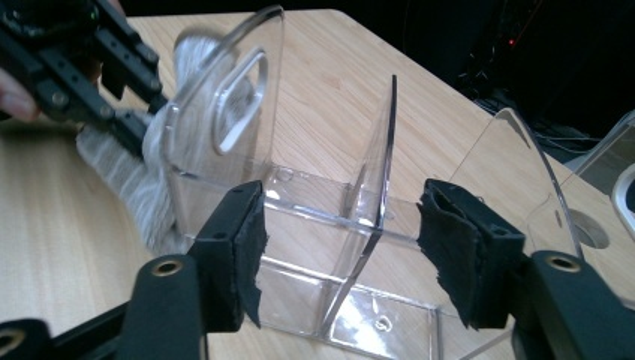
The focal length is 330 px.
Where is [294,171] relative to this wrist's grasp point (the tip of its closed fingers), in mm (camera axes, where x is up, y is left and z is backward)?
(14, 30, -196)

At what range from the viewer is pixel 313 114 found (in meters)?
0.379

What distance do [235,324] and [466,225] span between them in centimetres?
5.7

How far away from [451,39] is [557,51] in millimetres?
513

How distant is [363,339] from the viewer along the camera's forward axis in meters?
0.213

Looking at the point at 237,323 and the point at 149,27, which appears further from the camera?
the point at 149,27

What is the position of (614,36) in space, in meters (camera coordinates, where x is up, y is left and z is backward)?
(0.597, -1.244, -1.356)

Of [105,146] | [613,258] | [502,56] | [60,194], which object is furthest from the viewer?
[502,56]

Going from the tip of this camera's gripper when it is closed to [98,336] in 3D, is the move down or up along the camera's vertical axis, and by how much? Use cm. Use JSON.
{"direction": "down", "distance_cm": 2.2}

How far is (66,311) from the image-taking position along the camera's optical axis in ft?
0.632

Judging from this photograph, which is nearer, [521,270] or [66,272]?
[521,270]

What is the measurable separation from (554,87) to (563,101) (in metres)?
0.174

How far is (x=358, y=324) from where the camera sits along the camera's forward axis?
0.219 metres

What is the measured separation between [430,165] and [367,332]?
201mm

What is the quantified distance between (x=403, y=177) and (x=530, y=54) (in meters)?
1.702

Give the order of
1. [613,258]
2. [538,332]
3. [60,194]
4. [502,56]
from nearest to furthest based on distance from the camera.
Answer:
1. [538,332]
2. [60,194]
3. [613,258]
4. [502,56]

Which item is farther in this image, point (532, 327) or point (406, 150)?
point (406, 150)

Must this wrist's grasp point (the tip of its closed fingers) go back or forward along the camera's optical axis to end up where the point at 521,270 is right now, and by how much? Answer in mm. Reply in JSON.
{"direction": "back", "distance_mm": 45}

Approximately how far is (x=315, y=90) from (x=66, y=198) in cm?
28.4

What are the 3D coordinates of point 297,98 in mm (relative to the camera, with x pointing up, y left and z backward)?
(99, 24, -397)

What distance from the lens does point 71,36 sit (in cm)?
18.7

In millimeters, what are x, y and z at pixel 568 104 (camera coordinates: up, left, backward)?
(375, -1249, -1604)

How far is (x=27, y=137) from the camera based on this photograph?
0.916 feet

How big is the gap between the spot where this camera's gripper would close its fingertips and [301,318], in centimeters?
11.4

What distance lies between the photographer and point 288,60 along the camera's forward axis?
1.506 feet

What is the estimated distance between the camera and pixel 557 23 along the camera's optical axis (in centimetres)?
146.9

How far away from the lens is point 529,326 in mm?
64
